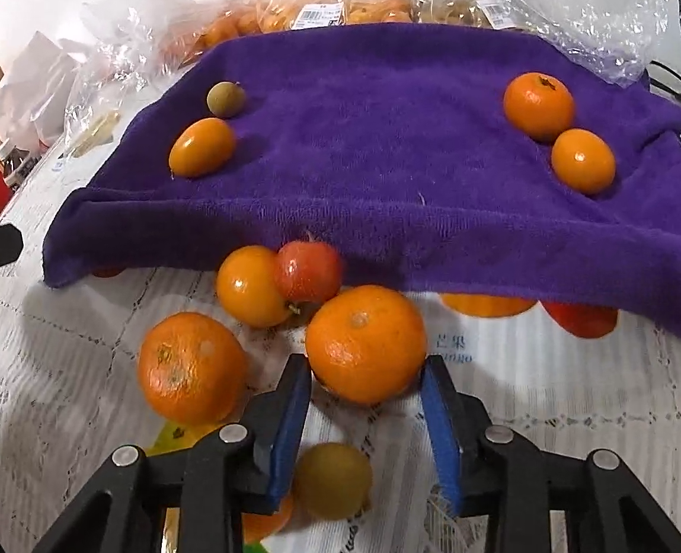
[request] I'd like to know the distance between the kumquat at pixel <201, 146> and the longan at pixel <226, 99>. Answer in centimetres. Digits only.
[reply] 6.2
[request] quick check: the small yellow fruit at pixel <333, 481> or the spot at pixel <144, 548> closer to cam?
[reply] spot at pixel <144, 548>
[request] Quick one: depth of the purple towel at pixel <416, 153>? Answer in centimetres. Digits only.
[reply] 18.4
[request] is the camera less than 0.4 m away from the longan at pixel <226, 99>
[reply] Yes.
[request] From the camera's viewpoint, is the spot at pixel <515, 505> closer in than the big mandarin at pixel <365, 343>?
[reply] Yes.
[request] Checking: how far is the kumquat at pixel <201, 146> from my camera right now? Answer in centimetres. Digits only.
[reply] 18.5
